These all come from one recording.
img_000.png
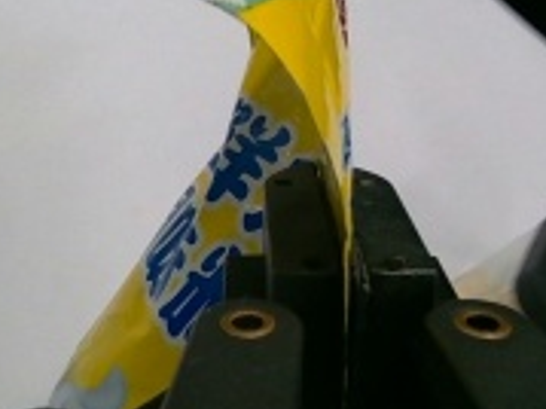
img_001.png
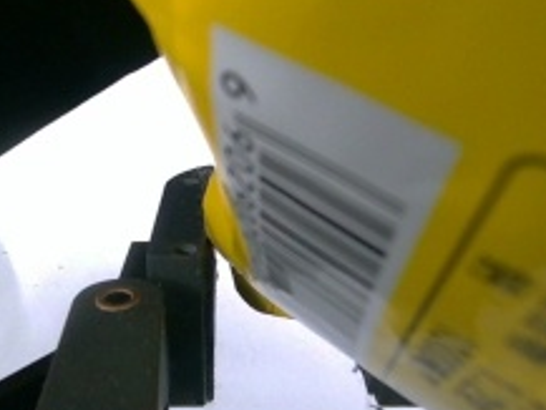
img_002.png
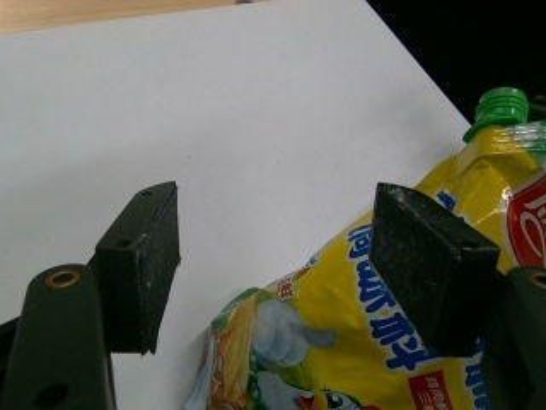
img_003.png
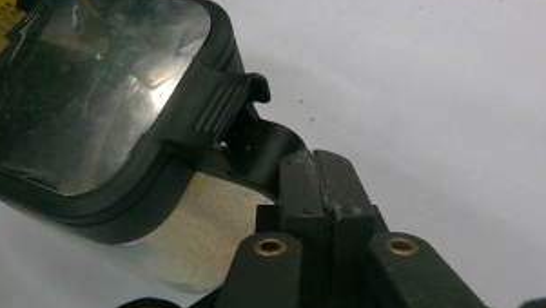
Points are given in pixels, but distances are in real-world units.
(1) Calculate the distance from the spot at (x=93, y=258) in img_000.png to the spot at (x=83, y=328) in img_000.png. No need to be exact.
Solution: Roughly 3cm.
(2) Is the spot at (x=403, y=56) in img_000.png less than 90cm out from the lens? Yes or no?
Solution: Yes.
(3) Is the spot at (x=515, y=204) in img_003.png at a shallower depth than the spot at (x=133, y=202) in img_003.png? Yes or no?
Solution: No.
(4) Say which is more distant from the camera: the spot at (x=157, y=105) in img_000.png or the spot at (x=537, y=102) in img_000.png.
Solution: It would be the spot at (x=537, y=102) in img_000.png.
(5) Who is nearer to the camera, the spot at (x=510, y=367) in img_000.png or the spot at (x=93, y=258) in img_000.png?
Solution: The spot at (x=510, y=367) in img_000.png is closest.
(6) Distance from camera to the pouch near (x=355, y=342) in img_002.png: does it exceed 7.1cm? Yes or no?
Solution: Yes.
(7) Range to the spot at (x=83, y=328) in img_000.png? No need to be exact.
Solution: Approximately 25cm.
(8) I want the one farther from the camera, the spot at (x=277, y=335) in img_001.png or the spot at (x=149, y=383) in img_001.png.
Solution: The spot at (x=277, y=335) in img_001.png is deeper.
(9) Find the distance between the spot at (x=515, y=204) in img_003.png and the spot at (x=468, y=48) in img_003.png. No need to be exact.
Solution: They're about 8cm apart.
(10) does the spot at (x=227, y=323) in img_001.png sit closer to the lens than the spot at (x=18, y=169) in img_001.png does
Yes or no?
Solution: Yes.
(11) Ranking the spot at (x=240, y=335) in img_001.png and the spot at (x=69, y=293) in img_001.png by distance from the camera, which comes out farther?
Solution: It would be the spot at (x=69, y=293) in img_001.png.
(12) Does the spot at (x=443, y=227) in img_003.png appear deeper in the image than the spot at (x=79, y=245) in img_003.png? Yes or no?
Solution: No.
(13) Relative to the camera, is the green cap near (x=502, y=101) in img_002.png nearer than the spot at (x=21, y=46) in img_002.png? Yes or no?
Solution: Yes.
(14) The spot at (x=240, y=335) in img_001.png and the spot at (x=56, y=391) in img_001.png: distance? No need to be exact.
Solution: The distance is about 18cm.
